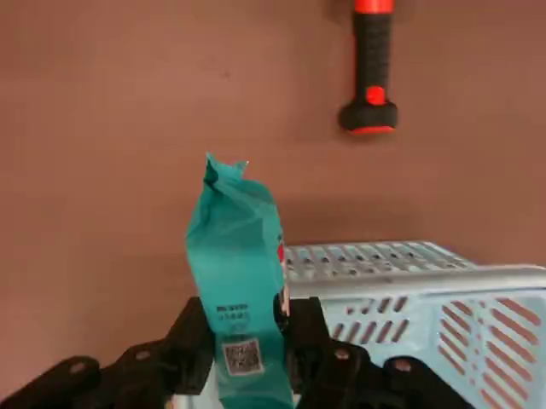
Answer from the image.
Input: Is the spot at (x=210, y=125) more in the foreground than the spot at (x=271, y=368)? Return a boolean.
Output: false
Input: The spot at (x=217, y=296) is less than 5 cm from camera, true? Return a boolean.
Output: false
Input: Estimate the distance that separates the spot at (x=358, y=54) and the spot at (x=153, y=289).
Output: 35.3 cm
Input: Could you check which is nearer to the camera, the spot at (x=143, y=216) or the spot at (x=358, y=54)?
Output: the spot at (x=358, y=54)
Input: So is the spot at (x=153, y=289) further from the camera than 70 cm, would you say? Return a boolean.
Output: false
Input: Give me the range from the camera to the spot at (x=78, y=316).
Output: 41.8 cm
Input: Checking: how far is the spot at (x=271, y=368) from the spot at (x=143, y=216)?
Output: 32.0 cm
